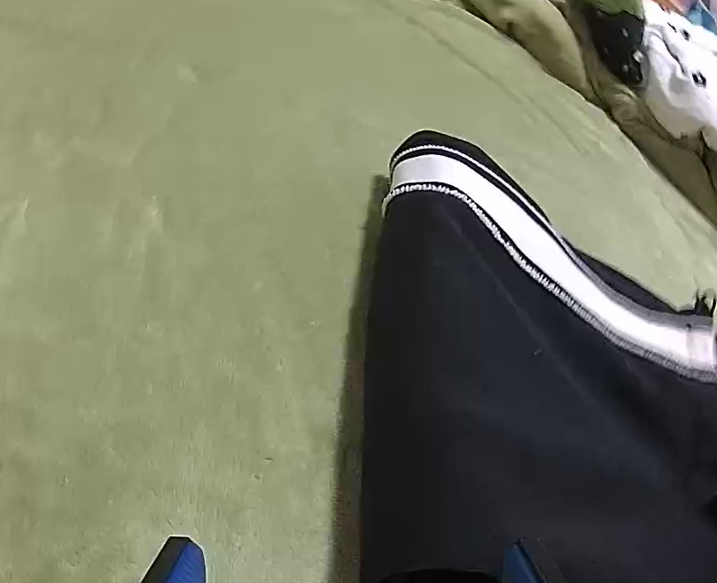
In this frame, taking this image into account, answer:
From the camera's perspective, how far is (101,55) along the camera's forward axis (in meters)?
0.290

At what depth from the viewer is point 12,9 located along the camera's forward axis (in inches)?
11.41

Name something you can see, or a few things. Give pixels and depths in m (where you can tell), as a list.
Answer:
- folded black white-striped pants (541, 431)
- rumpled spotted quilt (700, 58): 0.723 m

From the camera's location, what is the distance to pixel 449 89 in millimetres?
494

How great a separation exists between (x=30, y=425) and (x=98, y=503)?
0.109ft

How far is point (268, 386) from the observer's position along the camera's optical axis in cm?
19.3

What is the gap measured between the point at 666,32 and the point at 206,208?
88.0 cm

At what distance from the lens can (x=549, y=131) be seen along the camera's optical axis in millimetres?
573

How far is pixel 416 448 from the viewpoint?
17.7 cm

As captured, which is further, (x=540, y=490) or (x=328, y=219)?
(x=328, y=219)

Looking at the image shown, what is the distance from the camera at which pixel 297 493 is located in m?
0.171

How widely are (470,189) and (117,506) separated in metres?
0.220

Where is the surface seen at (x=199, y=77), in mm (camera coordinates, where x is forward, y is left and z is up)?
(314, 96, 137)

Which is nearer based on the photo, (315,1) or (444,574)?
(444,574)

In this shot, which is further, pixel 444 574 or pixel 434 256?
pixel 434 256

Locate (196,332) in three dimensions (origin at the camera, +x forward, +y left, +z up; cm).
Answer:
(19.4, 5.9, -1.4)

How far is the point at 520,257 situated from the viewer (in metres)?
0.269

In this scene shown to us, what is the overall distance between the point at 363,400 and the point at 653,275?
0.401m
